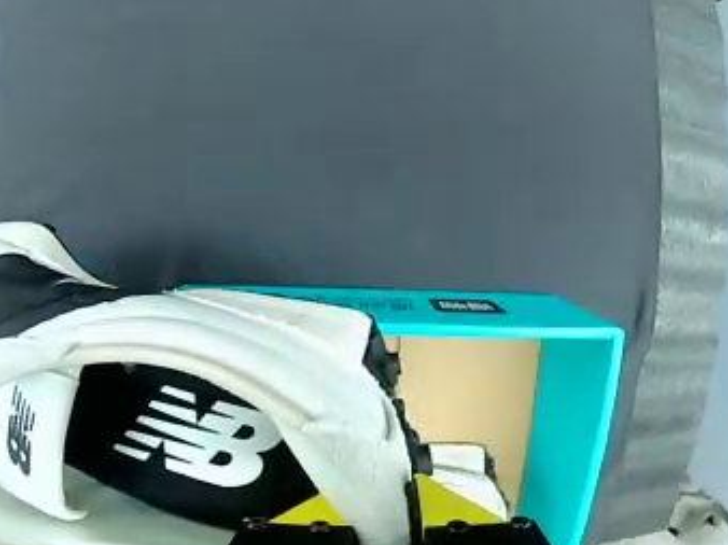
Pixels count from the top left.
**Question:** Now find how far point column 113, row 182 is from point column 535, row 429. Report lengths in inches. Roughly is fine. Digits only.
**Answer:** 20

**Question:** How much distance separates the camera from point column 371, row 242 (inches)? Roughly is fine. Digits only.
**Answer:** 17

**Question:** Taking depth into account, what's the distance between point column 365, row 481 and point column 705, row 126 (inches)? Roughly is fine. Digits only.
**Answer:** 22

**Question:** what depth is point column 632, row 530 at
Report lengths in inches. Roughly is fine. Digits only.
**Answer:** 18

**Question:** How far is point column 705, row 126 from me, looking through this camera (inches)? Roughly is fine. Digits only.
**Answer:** 16

